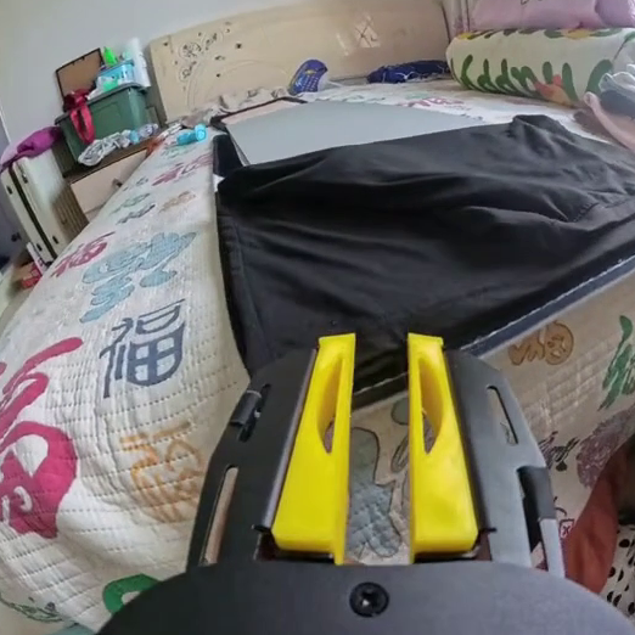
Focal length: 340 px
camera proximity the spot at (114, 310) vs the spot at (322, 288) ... The spot at (322, 288)
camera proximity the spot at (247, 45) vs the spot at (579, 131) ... The spot at (579, 131)
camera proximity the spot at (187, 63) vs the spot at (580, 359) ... The spot at (580, 359)
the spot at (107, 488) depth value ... 10.0 inches
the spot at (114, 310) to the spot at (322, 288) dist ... 11.3 inches
